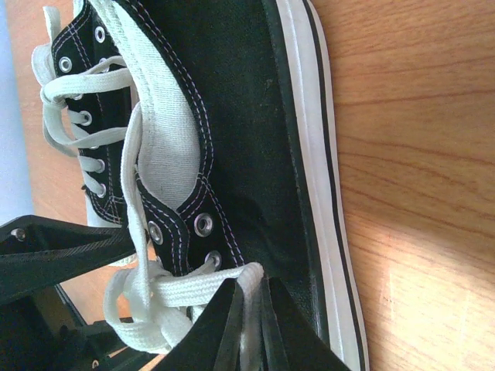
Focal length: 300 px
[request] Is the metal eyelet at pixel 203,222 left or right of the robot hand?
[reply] The answer is left.
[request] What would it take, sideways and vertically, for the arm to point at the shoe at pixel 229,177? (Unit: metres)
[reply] The offset is 0.009 m left and 0.022 m up.
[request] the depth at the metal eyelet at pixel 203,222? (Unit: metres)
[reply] Estimated at 0.124 m.
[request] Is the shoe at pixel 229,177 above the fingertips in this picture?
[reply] Yes.
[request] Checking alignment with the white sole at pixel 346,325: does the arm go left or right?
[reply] Confirmed: right.
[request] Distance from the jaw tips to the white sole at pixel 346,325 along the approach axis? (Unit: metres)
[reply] 0.007 m from the fingertips.
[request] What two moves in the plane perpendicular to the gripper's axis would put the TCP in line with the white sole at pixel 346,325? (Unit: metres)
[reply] In the end effector's frame, pointing the fingers straight at the white sole at pixel 346,325 calls for a shift of 0.035 m right and 0.023 m down.
